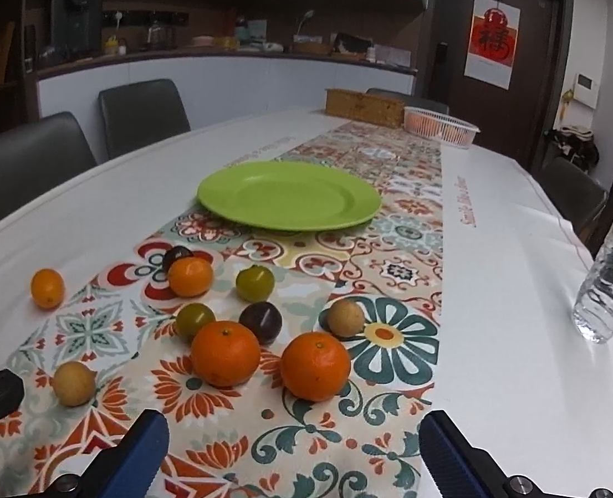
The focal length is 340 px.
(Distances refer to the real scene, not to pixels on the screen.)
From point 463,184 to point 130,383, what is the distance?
0.636 metres

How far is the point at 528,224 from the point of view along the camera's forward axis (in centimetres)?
50.0

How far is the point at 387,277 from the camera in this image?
0.303m

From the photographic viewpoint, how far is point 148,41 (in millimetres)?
1410

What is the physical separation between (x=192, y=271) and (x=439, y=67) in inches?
97.07

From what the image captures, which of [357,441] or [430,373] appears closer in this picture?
[357,441]

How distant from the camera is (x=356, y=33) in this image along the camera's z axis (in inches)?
77.25

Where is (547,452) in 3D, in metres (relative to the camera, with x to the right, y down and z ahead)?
(0.165, 0.124, 0.155)

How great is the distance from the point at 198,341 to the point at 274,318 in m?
0.054

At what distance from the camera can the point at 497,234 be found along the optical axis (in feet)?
1.421

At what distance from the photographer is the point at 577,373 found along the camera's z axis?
21.8cm

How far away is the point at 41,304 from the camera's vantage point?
0.701ft

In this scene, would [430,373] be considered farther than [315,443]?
Yes

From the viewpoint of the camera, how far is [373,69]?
1827 millimetres

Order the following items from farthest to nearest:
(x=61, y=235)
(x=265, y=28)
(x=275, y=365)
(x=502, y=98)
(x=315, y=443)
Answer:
1. (x=265, y=28)
2. (x=502, y=98)
3. (x=61, y=235)
4. (x=275, y=365)
5. (x=315, y=443)

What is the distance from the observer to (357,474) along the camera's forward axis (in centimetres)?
14.5

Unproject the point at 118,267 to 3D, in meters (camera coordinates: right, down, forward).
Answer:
(-0.171, 0.011, 0.281)

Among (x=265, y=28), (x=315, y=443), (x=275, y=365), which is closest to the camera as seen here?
(x=315, y=443)

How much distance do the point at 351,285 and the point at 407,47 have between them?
7.278ft

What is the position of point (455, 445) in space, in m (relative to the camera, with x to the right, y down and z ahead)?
(0.045, 0.056, 0.082)

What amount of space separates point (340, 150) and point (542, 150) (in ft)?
6.621

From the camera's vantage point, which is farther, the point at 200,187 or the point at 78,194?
the point at 78,194

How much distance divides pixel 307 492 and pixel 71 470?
0.424 feet
